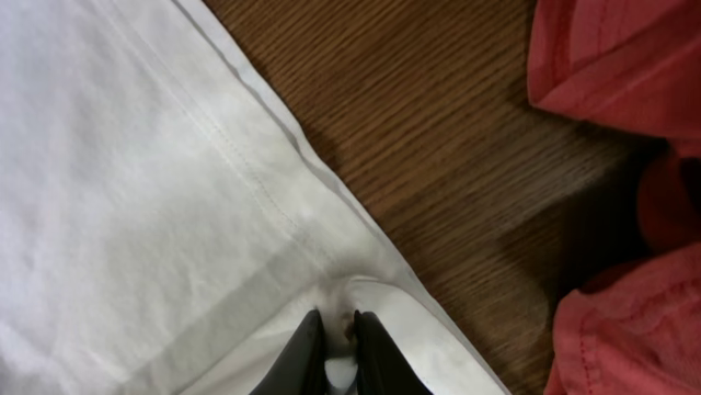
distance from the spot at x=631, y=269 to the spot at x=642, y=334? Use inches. 0.7 inches.
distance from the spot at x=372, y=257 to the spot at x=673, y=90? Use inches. 4.0 inches.
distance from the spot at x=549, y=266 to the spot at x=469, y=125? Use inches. 2.3 inches.
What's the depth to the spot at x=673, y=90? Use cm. 9.8 centimeters.
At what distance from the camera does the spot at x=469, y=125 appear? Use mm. 126 millimeters.
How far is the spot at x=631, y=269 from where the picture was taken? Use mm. 99 millimeters.
